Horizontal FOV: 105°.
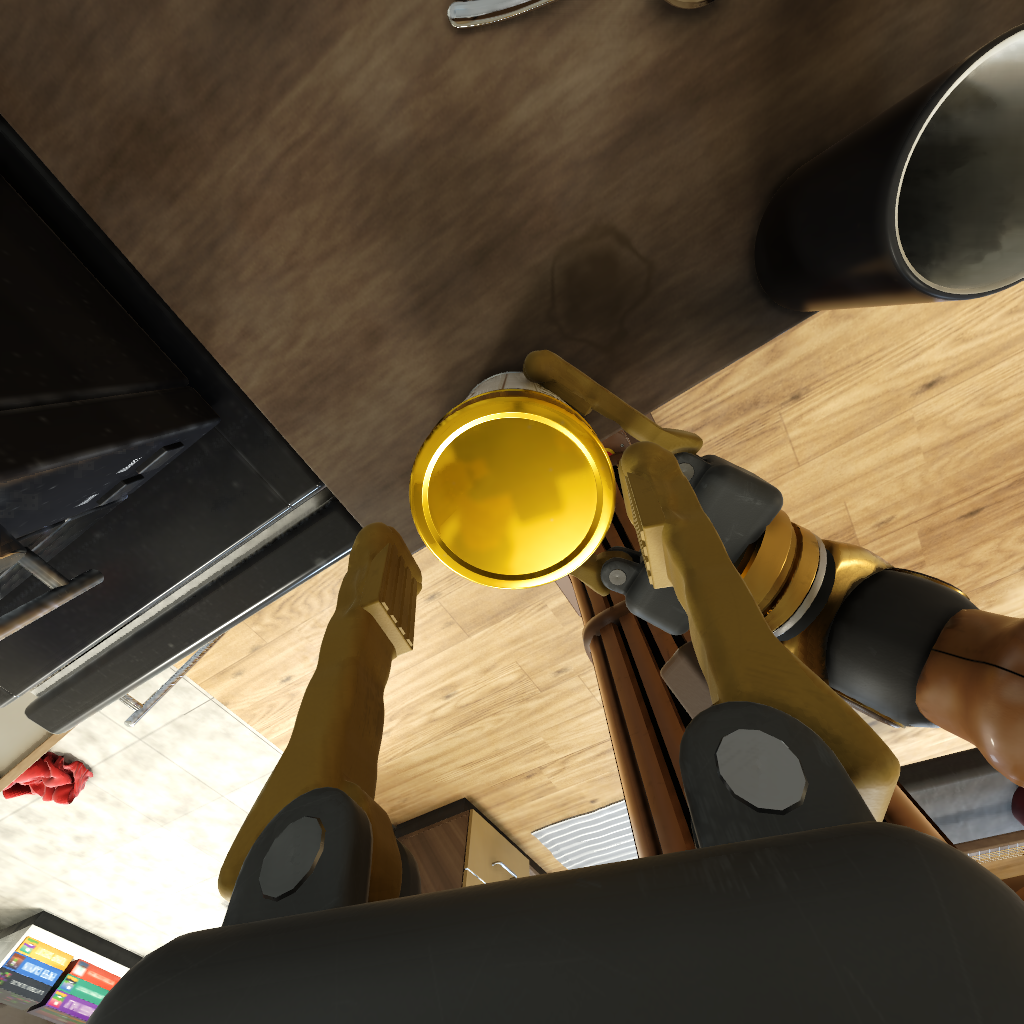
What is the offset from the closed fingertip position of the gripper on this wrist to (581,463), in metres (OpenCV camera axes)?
(0.026, -0.021, 0.010)

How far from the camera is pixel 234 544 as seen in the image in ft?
1.165

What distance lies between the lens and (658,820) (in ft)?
1.252

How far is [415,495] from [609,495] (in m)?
0.074

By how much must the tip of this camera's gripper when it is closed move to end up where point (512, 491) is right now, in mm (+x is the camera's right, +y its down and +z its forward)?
(0, -11, 15)

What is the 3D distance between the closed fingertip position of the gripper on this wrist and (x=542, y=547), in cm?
2.9

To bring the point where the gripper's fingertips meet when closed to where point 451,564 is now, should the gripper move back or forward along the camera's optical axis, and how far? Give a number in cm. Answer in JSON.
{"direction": "forward", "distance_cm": 2.7}

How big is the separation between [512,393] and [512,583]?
77mm

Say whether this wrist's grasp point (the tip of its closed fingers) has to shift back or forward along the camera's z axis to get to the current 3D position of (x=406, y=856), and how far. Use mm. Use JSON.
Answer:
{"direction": "back", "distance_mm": 68}

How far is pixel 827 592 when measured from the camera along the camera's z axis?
17.3 cm

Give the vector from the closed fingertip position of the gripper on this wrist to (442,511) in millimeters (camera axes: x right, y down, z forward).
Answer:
(-28, -3, 19)

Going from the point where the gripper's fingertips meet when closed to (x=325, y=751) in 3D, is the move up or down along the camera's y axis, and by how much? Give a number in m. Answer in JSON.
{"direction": "down", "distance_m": 0.041}

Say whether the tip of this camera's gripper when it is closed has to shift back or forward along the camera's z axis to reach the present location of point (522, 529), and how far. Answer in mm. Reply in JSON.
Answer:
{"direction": "forward", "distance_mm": 21}

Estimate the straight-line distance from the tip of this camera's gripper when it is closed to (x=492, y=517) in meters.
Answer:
0.021

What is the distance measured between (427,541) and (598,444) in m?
0.077

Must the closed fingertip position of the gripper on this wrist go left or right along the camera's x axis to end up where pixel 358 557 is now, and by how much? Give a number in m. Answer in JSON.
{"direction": "left", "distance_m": 0.049}

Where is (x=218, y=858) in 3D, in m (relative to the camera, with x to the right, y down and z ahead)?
(-1.535, 1.812, 2.055)

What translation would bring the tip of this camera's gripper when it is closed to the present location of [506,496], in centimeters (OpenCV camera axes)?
(-0.2, -0.9, 1.5)

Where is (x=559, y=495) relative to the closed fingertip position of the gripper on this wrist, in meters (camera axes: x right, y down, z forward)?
(0.018, -0.010, 0.015)

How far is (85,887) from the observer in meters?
2.183
